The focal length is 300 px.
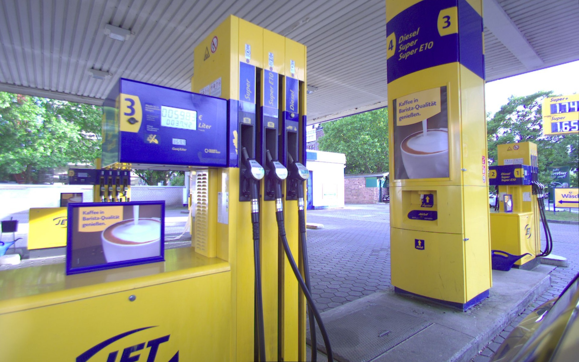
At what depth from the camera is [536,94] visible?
22.0 metres

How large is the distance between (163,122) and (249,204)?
63.6 ft

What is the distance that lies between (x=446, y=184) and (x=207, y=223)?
6.78m

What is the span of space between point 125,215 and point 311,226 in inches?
248

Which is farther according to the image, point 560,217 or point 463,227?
point 560,217

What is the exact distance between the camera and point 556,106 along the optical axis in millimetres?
16481

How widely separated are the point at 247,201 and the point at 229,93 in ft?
63.0

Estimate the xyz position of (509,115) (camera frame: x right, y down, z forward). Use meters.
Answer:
(18.04, -4.78, 24.14)

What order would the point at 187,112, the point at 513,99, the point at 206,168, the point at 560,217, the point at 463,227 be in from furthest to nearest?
the point at 513,99 → the point at 560,217 → the point at 463,227 → the point at 206,168 → the point at 187,112

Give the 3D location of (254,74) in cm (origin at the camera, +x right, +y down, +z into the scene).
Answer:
(-18, -58, 177)

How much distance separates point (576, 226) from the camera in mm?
13965

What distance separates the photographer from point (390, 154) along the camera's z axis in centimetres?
382

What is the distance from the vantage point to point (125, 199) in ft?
25.8

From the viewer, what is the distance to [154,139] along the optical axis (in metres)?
1.21

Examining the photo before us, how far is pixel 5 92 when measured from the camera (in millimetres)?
9747

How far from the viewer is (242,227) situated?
450 inches

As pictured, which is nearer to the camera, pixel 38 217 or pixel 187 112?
pixel 187 112

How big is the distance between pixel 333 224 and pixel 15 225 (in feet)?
32.8

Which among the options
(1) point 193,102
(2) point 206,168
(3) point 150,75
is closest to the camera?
(3) point 150,75

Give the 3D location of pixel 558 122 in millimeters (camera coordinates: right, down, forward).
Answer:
(14957, -2929, 16396)

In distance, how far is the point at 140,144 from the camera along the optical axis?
136 cm

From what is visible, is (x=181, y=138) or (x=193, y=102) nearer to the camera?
(x=181, y=138)

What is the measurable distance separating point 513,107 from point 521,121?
4.29 ft
